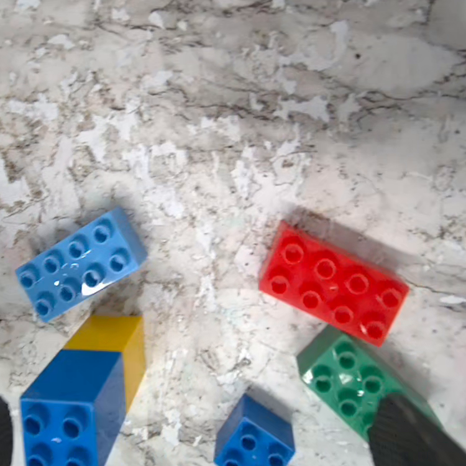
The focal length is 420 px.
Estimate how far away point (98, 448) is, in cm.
16.6
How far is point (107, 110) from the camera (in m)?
0.228
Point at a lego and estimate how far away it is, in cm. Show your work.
Position in the image: (333, 283)
Edges: (269, 256), (397, 316)
Span in pixels = sqrt((397 - 269)**2 + (316 - 256)**2) = 141 px
True span ~ 6.5 cm
Distance = focal length * true span / span in pixels = 420 * 6.5 / 141 = 19.4 cm
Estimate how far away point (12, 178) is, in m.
0.241
